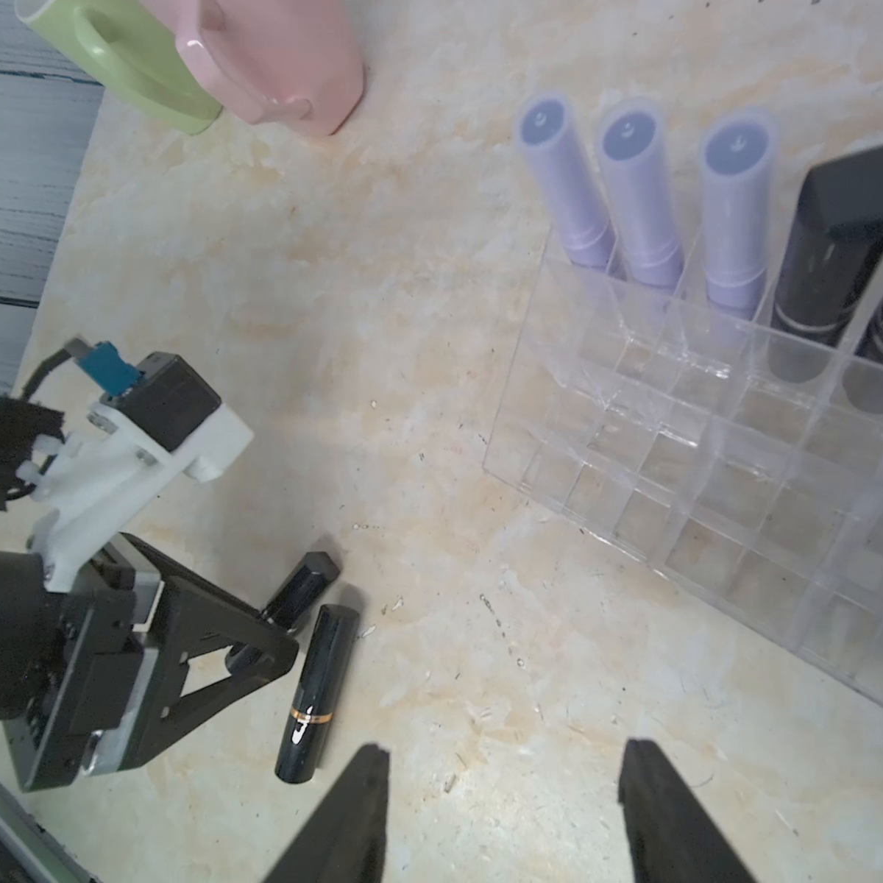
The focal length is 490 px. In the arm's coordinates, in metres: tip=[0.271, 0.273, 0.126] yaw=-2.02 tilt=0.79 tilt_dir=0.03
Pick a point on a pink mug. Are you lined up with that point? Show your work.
Pink mug: at (271, 57)
Going straight down, the gripper lands at: (627, 669)
Error right in the image ≈ -0.160 m
Error up in the image ≈ 0.283 m
Image right, in the arm's axes = (cos(yaw), sin(yaw)) = (cos(-2.02), sin(-2.02)) = (-0.434, -0.901)
Image up, in the arm's axes = (-sin(yaw), cos(yaw)) = (0.901, -0.434)
Move = error right · image right + error up · image up = -0.160 · (-0.434, -0.901) + 0.283 · (0.901, -0.434) = (0.324, 0.021) m
New position = tip + move = (0.271, 0.273) + (0.324, 0.021) = (0.595, 0.294) m
Length of the move = √(0.324² + 0.021²) = 0.325 m
Lined up (within 0.02 m)? 0.325 ≥ 0.02, so no
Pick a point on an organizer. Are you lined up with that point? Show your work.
Organizer: at (801, 507)
Going straight down, the gripper lands at: (627, 669)
Error right in the image ≈ 0.065 m
Error up in the image ≈ 0.056 m
Image right, in the arm's axes = (cos(yaw), sin(yaw)) = (cos(-2.02), sin(-2.02)) = (-0.434, -0.901)
Image up, in the arm's axes = (-sin(yaw), cos(yaw)) = (0.901, -0.434)
Move = error right · image right + error up · image up = 0.065 · (-0.434, -0.901) + 0.056 · (0.901, -0.434) = (0.022, -0.083) m
New position = tip + move = (0.271, 0.273) + (0.022, -0.083) = (0.293, 0.190) m
Length of the move = √(0.022² + (-0.083)²) = 0.086 m
Lined up (within 0.02 m)? 0.086 ≥ 0.02, so no
